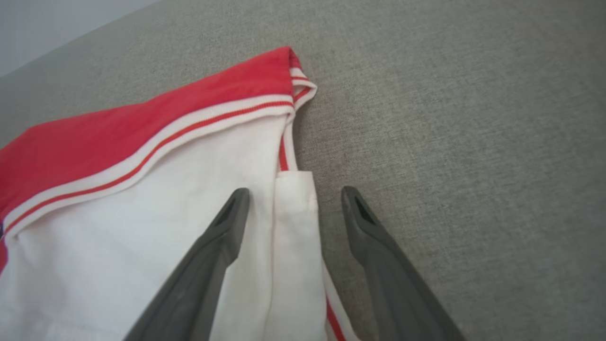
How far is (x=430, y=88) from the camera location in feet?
0.385

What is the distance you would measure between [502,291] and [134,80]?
0.807ft

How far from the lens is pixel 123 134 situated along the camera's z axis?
12.7 centimetres

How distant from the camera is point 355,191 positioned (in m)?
0.095

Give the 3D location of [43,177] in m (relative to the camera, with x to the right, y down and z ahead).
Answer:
(-0.147, 0.005, 0.124)

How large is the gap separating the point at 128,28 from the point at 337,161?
0.899 ft

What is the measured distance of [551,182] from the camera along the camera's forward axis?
87mm

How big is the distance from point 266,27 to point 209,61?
1.91 inches

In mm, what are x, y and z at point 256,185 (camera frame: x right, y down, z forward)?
(-21, 8, 103)

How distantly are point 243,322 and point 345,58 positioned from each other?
14.3 cm

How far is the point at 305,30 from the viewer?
15.8 centimetres

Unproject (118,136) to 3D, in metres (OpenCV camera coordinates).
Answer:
(-0.103, -0.018, 0.128)

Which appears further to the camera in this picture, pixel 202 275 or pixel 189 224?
pixel 189 224

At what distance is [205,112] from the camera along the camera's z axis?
11.1 cm

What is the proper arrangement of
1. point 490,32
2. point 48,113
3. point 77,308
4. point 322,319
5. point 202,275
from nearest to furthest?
point 202,275 → point 322,319 → point 77,308 → point 490,32 → point 48,113

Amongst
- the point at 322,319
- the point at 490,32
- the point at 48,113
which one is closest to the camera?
the point at 322,319

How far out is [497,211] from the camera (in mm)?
87

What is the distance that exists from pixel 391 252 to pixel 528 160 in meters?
0.076

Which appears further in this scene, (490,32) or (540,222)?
(490,32)

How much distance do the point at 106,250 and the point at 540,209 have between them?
19.2 cm

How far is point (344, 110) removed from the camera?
12.2 cm

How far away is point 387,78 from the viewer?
12.5 centimetres

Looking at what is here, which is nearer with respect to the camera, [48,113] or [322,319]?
[322,319]
